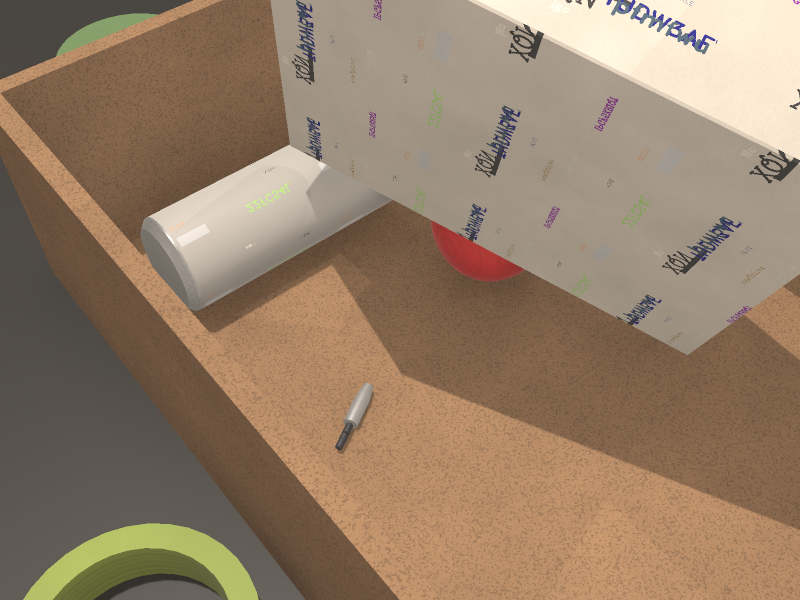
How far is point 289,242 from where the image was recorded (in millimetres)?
468

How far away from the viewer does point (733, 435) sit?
0.421 m

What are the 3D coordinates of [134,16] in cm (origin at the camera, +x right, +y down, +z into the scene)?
(-19.0, -20.3, 65.6)

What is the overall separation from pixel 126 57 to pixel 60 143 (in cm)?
5.3

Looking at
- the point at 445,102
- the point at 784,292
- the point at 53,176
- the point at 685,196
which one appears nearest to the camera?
the point at 685,196

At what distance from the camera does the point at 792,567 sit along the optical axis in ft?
1.245

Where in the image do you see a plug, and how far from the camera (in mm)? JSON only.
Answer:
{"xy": [355, 413], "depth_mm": 425}

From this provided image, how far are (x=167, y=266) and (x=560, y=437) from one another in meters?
0.207

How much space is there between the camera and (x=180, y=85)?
468 mm

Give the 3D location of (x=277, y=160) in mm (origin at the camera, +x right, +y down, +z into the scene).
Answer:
(-63, -72, 472)

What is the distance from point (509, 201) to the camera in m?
0.379

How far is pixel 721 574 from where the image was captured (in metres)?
0.378

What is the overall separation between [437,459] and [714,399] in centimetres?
13.6

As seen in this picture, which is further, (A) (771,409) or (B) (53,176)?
(A) (771,409)

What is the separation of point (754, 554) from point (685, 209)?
0.161 metres

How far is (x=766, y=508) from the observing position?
0.397 metres

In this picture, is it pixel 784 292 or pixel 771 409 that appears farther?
pixel 784 292

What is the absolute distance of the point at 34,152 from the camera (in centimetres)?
38.0
